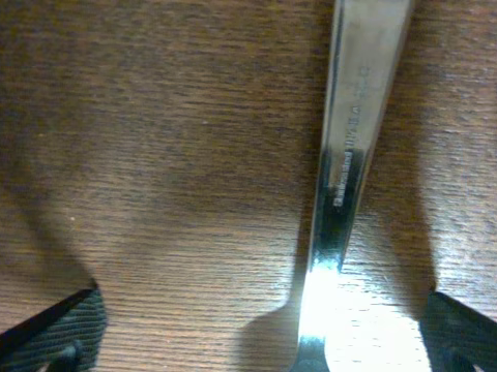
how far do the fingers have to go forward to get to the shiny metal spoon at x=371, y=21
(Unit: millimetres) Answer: 6 millimetres
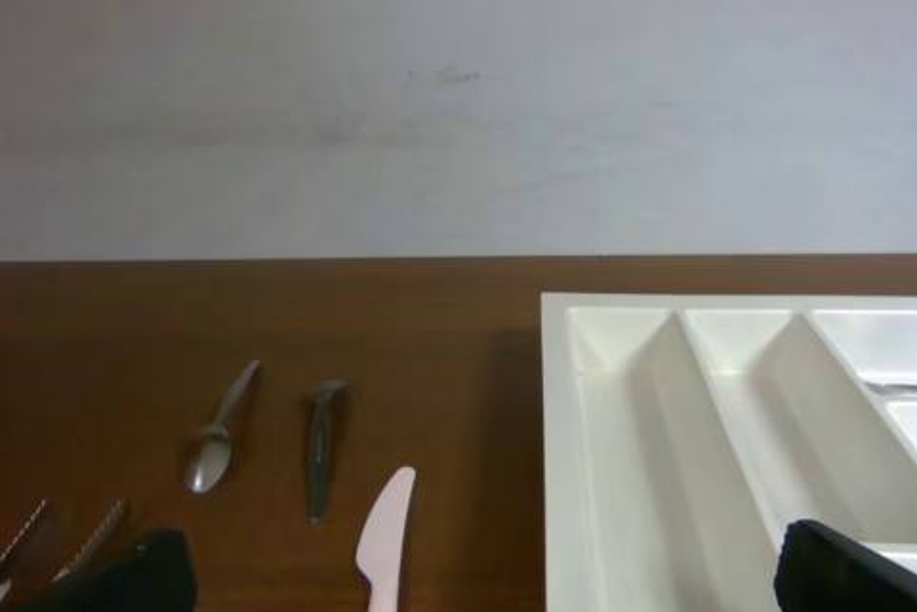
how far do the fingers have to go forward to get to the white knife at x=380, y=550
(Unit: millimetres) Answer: 157 millimetres
